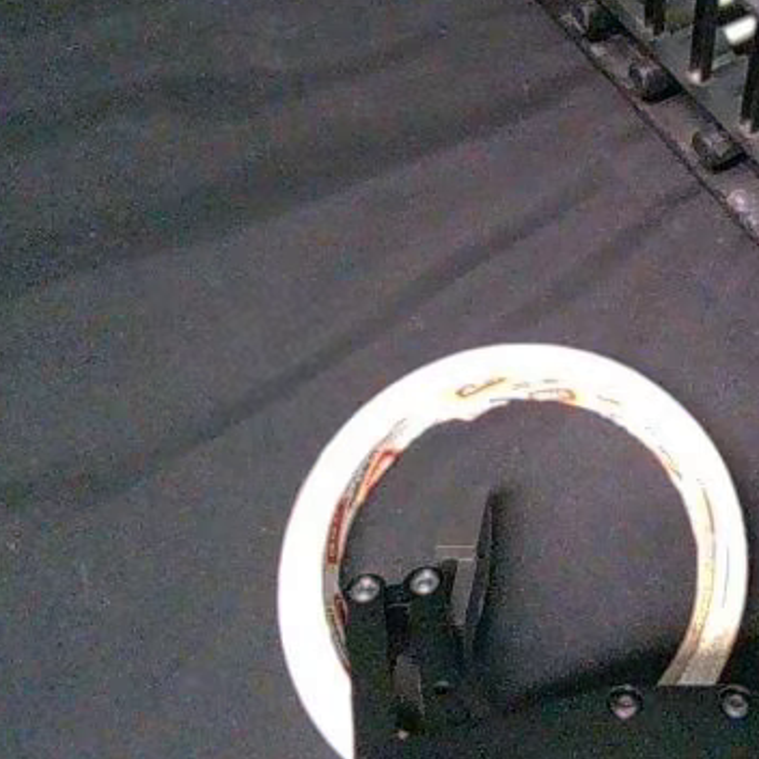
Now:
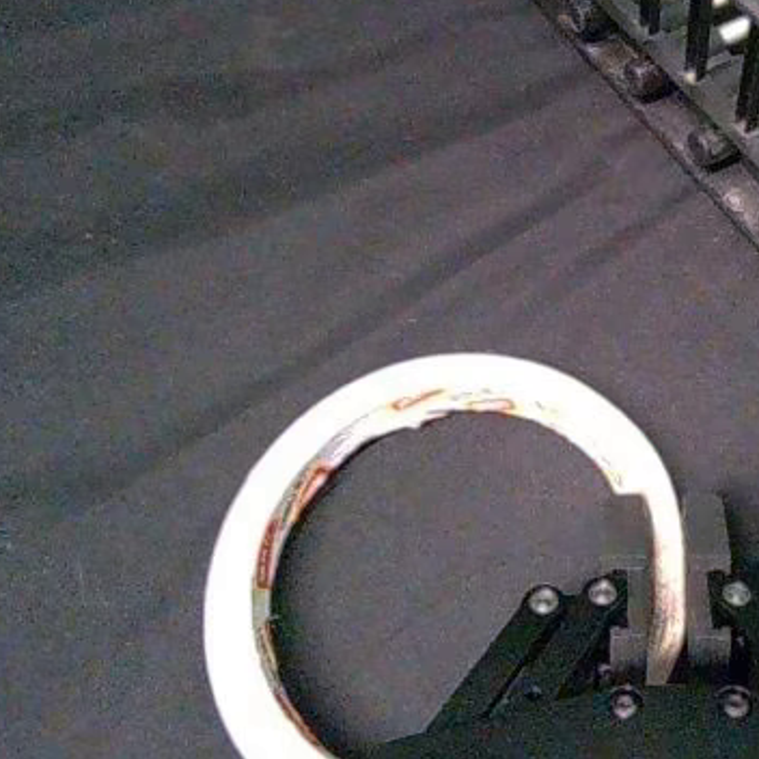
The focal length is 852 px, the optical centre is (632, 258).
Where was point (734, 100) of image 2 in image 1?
[739, 100]
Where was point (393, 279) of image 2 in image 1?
[397, 279]
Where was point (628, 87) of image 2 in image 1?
[632, 87]
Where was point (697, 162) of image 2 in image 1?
[702, 163]
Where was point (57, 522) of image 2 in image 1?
[60, 523]
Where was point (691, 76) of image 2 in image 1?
[696, 76]
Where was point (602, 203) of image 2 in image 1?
[607, 204]
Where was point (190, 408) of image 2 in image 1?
[194, 408]
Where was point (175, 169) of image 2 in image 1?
[179, 168]
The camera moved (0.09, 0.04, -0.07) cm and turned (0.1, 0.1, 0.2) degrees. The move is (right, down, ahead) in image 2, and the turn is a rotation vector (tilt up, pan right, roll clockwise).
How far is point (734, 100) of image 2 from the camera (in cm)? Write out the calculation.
In image 1: (739, 100)
Lens distortion: small
Corrected for the turn = (739, 100) rotated by (-0.1, -0.1, -0.2) degrees = (737, 101)
Disparity in x = 737 - 734 = 3 px, too small to triangulate
Estimated depth ≈ 22.6 cm
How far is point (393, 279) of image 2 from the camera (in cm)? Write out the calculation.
In image 1: (397, 279)
Lens distortion: small
Corrected for the turn = (397, 279) rotated by (-0.1, -0.1, -0.2) degrees = (395, 281)
Disparity in x = 395 - 393 = 2 px, too small to triangulate
Estimated depth ≈ 21.9 cm
